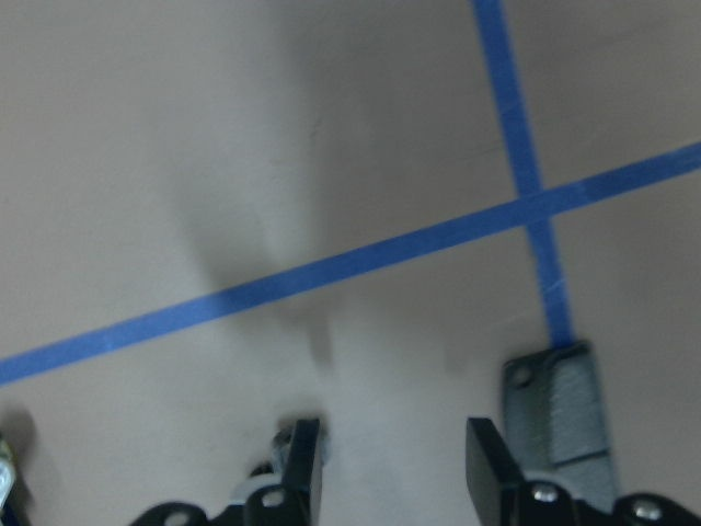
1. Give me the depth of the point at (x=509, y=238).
19.4 cm
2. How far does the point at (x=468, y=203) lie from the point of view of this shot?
19.1 cm
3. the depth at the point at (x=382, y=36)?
17.8 cm
